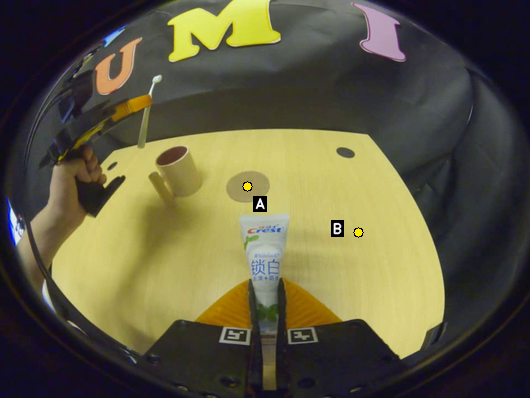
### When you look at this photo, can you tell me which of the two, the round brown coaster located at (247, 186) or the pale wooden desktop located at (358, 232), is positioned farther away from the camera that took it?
The round brown coaster is the more distant one.

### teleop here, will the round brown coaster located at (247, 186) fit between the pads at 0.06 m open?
No.

